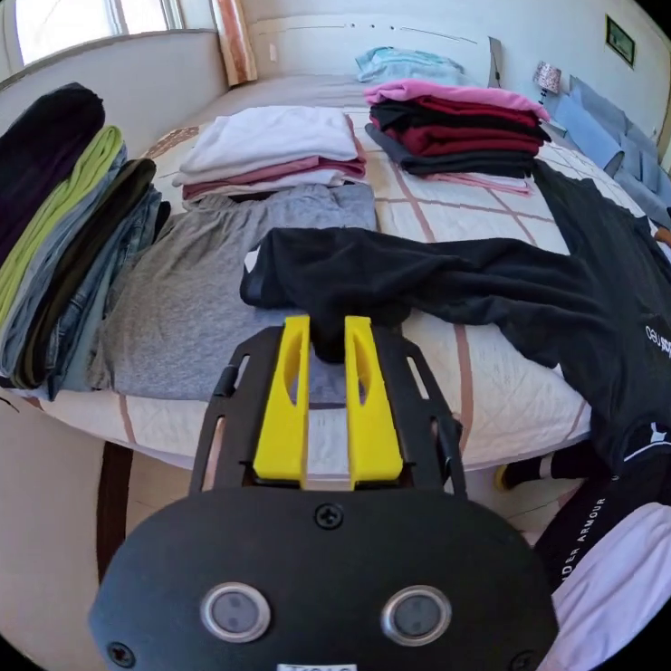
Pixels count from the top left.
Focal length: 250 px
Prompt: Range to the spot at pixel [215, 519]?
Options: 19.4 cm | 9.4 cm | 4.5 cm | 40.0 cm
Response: 4.5 cm

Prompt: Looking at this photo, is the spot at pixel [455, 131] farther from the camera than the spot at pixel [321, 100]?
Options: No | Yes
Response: No

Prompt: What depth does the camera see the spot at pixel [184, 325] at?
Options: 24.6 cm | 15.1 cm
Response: 24.6 cm

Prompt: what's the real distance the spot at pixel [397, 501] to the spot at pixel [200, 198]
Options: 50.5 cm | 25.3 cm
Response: 50.5 cm

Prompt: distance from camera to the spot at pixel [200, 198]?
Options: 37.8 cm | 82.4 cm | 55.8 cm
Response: 37.8 cm

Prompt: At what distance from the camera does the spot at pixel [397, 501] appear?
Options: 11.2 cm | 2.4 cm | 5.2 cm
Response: 5.2 cm

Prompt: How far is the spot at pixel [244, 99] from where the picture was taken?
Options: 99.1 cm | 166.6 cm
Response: 99.1 cm

